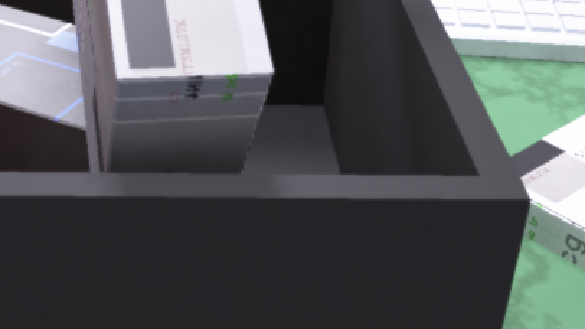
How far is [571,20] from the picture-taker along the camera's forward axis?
0.617 metres

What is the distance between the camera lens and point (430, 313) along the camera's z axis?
29.3 centimetres

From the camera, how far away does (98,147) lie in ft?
1.036

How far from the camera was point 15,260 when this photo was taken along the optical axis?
0.270 m

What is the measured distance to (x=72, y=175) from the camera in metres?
0.269

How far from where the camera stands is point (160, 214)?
0.267 meters

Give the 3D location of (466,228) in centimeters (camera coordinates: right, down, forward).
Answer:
(4.3, 1.6, 27.9)

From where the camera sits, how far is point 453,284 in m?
0.288

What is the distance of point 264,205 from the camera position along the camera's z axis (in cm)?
26.9

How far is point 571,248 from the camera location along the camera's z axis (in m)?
0.455

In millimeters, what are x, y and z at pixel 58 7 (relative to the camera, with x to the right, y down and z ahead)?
(-110, -74, 501)
